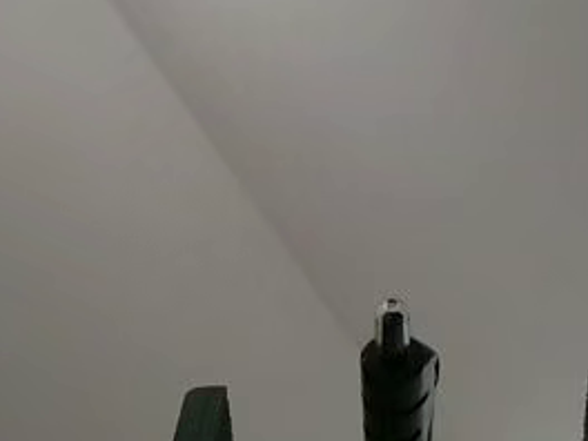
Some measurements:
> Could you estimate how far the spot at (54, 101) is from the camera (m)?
Approximately 0.942 m.
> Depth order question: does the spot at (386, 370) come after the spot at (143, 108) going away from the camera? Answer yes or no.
No.
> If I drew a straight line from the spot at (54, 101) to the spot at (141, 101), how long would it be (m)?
Approximately 0.095 m.
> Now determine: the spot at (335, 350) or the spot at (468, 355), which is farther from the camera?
The spot at (335, 350).
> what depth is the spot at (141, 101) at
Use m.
Approximately 0.992 m.
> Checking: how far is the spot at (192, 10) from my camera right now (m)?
Approximately 0.934 m.
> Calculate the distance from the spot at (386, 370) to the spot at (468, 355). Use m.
Approximately 0.747 m.
